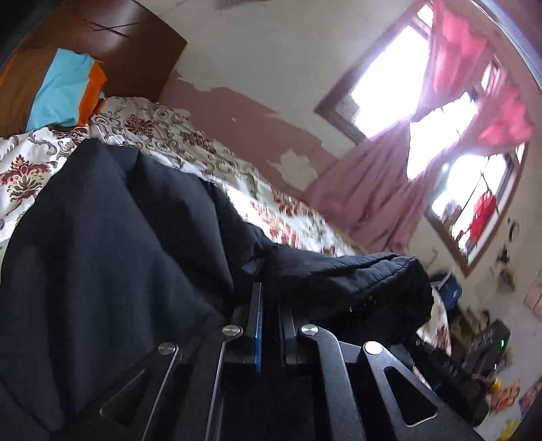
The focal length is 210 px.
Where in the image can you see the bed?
[31,159]

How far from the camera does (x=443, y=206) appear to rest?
40.10 inches

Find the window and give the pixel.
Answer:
[389,89]

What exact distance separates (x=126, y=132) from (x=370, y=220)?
118.4cm

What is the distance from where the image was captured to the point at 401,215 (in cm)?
98.5

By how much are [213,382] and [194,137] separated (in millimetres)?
884

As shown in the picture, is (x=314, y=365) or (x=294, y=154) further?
(x=294, y=154)

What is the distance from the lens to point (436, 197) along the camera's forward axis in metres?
0.994

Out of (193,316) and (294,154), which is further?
(294,154)

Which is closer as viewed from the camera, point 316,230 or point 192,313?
point 192,313

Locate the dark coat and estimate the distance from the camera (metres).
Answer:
[112,257], 0.103 metres

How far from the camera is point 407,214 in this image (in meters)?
0.977

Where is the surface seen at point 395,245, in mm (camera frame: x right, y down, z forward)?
(730, 54, 1038)

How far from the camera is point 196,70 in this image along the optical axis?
2.898 ft

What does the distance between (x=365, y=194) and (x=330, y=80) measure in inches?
25.83

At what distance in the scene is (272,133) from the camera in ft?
3.270

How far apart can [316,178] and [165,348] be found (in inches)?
42.80

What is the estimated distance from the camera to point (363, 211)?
1023 millimetres

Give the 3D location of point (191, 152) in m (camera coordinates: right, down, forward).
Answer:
(-0.281, -0.309, 0.692)

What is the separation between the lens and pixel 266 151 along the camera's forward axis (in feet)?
3.394
